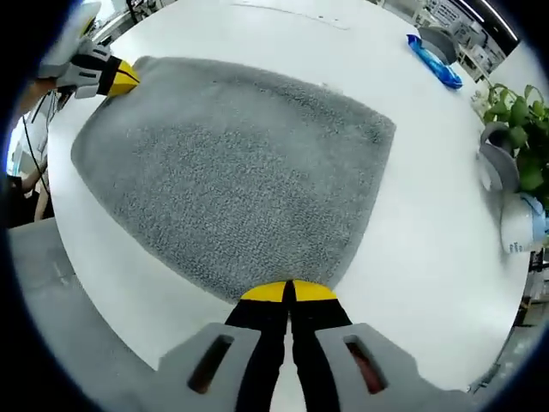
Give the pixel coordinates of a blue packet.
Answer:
(433, 58)

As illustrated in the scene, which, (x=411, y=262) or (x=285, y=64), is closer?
(x=411, y=262)

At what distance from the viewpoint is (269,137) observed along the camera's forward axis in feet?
0.387

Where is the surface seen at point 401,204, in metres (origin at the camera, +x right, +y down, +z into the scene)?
(0.108, 0.004, 0.142)

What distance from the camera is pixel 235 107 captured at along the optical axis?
12.1 cm

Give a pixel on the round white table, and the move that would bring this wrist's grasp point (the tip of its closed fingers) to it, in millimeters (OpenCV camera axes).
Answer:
(429, 223), offset (138, -31, 14)

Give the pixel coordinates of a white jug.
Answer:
(523,225)

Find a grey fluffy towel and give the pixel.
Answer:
[232, 172]

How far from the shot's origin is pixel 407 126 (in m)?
0.164

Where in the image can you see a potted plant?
[515,120]

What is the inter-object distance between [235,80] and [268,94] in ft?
0.113

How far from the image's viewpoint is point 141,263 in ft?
0.368

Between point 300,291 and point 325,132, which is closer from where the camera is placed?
point 300,291

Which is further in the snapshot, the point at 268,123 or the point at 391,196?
the point at 391,196

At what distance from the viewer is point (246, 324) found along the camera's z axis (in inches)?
2.46

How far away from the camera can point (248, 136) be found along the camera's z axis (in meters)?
0.117

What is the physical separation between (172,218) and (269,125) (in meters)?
0.093

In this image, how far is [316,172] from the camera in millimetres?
118

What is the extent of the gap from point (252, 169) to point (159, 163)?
76mm

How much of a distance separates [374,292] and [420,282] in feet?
0.198

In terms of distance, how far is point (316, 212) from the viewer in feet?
0.378

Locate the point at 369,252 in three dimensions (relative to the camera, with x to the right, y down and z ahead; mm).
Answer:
(69, 42, 131)
